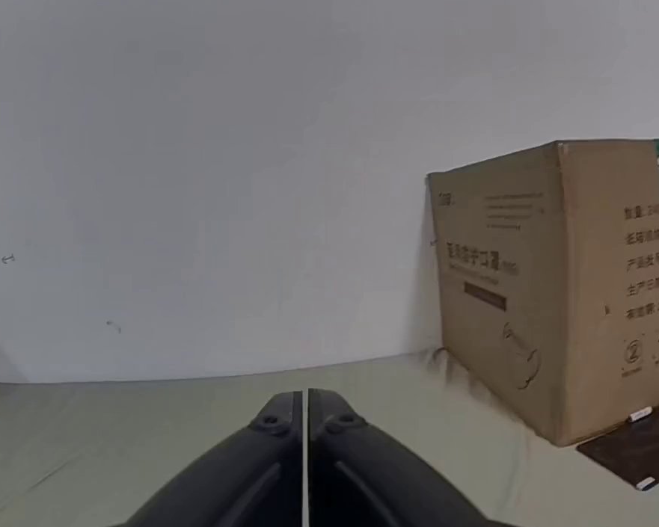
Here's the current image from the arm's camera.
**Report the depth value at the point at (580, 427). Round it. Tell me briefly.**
The point at (580, 427) appears at a camera distance of 61 centimetres.

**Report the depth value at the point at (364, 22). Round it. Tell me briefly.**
The point at (364, 22) appears at a camera distance of 108 centimetres.

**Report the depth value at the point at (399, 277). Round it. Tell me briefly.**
The point at (399, 277) appears at a camera distance of 118 centimetres.

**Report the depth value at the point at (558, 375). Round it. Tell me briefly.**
The point at (558, 375) appears at a camera distance of 62 centimetres.

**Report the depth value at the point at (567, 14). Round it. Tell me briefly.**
The point at (567, 14) appears at a camera distance of 115 centimetres.

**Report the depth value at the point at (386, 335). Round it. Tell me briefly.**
The point at (386, 335) appears at a camera distance of 119 centimetres.

